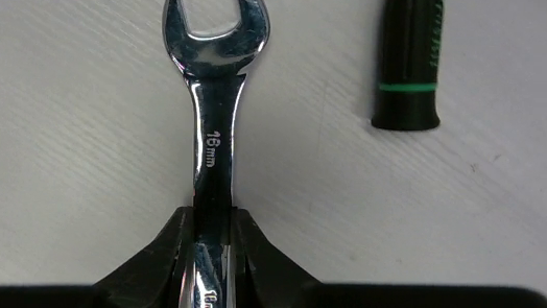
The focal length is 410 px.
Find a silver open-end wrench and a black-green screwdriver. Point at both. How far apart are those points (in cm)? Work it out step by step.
Silver open-end wrench: at (214, 48), depth ~ 12.7 cm
Black-green screwdriver: at (409, 37), depth ~ 11.4 cm
Offset in the image plane ~ 5.4 cm
Depth offset = 12.7 - 11.4 = 1.3 cm
Total distance = sqrt(offset in the image plane**2 + depth offset**2) = sqrt(5.4**2 + 1.3**2) = 5.6 cm
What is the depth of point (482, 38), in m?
0.125
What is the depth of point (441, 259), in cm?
15.1
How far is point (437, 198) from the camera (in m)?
0.143
